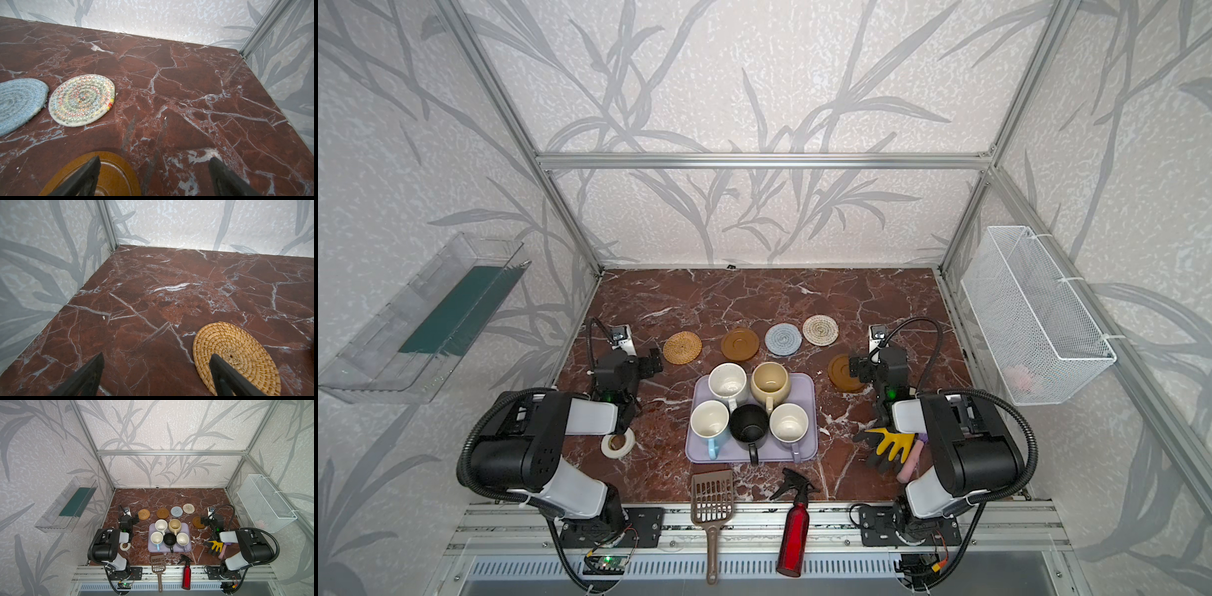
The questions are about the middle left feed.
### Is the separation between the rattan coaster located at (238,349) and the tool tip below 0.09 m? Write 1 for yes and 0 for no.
0

